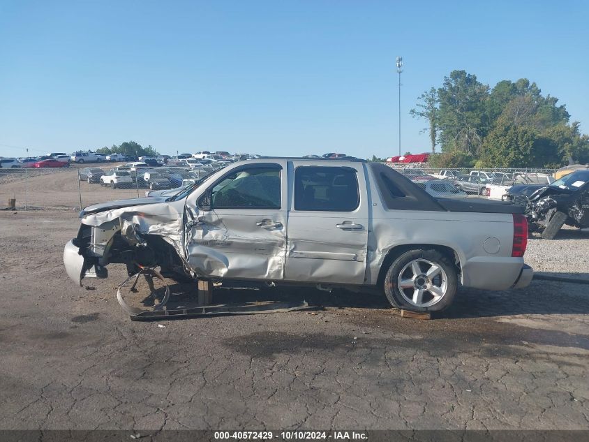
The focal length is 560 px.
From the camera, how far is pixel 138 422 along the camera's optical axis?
3948 millimetres

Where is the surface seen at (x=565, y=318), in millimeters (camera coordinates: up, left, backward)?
(-1147, -3205, -6604)

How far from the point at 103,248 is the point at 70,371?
203cm

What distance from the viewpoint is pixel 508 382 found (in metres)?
4.69

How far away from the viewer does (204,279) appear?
6679mm

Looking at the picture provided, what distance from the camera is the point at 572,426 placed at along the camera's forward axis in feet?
13.0

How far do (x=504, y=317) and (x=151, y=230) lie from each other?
4.26m

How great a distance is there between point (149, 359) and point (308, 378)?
1.50m

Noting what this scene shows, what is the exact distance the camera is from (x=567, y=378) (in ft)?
15.7

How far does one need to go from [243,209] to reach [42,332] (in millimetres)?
2502

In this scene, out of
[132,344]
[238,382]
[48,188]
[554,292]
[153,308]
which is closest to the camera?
[238,382]

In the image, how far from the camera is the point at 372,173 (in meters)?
6.60

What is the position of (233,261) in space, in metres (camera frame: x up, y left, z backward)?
(-0.47, 0.71, -6.45)

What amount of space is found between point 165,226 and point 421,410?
11.9 feet

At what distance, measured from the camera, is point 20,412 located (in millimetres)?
4092

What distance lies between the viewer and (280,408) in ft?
13.7

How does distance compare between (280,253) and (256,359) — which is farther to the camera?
(280,253)

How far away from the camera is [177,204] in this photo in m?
6.49

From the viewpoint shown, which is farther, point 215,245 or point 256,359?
point 215,245

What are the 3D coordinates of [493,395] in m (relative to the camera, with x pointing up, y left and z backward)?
(-1.39, -1.59, -4.45)

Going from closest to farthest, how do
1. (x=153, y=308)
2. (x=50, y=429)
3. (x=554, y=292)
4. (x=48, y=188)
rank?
(x=50, y=429) < (x=153, y=308) < (x=554, y=292) < (x=48, y=188)

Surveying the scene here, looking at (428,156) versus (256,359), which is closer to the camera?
(256,359)

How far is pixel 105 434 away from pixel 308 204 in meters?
3.44
